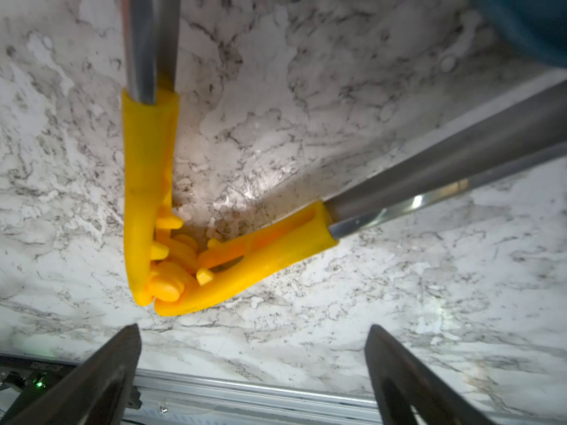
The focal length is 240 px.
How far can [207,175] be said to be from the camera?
0.105 metres

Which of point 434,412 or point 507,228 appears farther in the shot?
point 507,228

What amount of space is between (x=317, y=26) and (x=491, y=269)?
0.127 meters

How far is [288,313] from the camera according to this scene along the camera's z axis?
0.519 ft

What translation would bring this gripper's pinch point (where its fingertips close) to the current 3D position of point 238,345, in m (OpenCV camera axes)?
(-0.024, 0.050, 0.091)

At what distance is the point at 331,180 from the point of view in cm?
10.4

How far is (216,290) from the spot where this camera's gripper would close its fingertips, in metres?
0.026

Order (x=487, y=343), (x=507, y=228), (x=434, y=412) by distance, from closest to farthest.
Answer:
1. (x=434, y=412)
2. (x=507, y=228)
3. (x=487, y=343)

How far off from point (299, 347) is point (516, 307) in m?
0.123

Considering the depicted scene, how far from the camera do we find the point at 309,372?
7.83 inches

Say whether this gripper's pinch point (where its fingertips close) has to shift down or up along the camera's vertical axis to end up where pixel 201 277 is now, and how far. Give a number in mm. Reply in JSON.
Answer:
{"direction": "up", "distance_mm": 20}

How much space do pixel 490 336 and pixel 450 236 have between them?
80 millimetres

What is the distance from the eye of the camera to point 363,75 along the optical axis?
3.23 inches

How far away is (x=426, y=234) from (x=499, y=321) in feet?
0.247

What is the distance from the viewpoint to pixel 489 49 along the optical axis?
78mm

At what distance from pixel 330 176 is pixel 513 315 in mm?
125

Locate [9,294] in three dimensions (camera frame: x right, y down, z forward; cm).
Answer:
(-23.7, 6.7, 17.7)

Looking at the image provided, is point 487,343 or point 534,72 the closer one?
point 534,72

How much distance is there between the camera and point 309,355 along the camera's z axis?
185 mm

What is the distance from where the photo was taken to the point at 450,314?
0.146 metres

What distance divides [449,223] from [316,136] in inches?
2.71

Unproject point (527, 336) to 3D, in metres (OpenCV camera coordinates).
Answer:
(0.132, 0.063, 0.152)

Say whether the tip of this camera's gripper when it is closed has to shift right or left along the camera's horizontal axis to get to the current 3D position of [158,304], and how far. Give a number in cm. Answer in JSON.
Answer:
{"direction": "left", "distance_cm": 5.1}

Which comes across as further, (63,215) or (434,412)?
(63,215)

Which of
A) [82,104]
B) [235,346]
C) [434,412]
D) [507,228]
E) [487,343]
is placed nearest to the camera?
[434,412]

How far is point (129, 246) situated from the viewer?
3.49 inches

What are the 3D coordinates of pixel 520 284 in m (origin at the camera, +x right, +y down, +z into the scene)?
(0.111, 0.032, 0.130)
